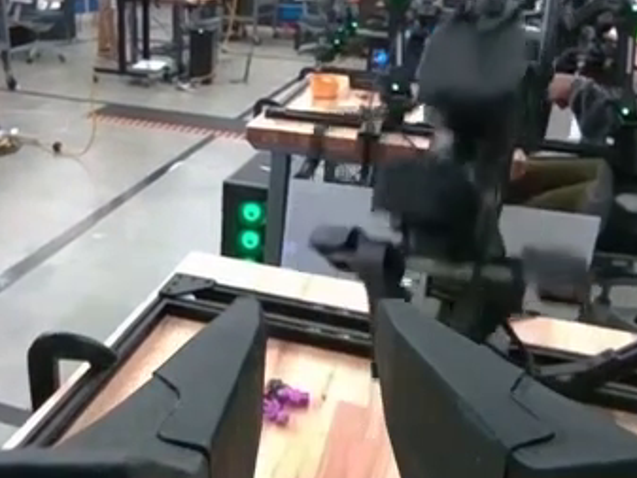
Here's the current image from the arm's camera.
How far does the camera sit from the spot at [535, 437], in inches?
2.5 in
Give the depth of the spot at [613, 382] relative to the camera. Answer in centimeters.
72.8 cm
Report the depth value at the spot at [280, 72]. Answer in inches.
230.5 in
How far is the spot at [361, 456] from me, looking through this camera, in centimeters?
60.8 cm
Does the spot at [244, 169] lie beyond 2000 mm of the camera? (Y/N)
Y
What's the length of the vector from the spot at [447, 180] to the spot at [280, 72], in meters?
5.707 m
